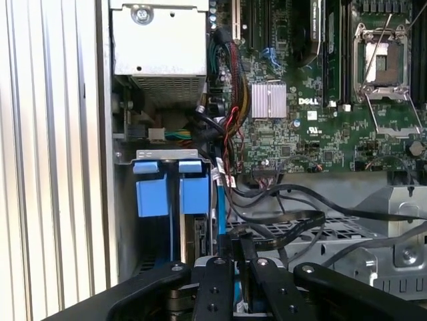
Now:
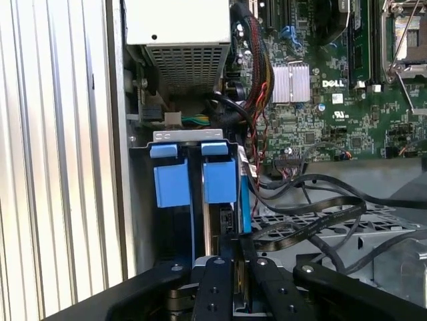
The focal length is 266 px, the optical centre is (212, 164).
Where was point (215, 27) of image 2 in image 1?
[192, 60]
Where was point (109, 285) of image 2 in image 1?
[95, 283]
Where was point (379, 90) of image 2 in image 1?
[349, 110]
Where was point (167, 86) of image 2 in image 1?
[153, 102]
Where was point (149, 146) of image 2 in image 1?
[133, 162]
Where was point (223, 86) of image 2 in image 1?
[207, 100]
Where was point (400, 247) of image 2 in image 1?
[354, 254]
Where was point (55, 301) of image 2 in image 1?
[42, 298]
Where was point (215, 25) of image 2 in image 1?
[192, 59]
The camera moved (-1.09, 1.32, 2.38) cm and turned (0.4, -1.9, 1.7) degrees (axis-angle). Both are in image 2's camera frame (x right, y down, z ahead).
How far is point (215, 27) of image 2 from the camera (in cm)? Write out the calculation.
Same point in image 1: (192, 60)
Lens distortion: small
Corrected for the turn = (192, 60) rotated by (-0.4, 1.9, -1.7) degrees = (198, 63)
Shift in y = 63 − 27 = 36 px
Pixels from centre = 63 − 164 = -101 px
Depth = (focal length × move down − pixels from centre × move ahead) ÷ shift = (266 × 1.32 − (-101) × 2.38) ÷ 36 = (351.12 − (-240.38)) ÷ 36 = 591.5 ÷ 36 = 16.4 cm
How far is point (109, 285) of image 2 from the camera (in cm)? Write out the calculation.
Same point in image 1: (95, 283)
Lens distortion: small
Corrected for the turn = (95, 283) rotated by (-0.4, 1.9, -1.7) degrees = (109, 287)
Shift in y = 287 − 285 = 2 px, too small to triangulate
Estimated depth ≈ 31.7 cm
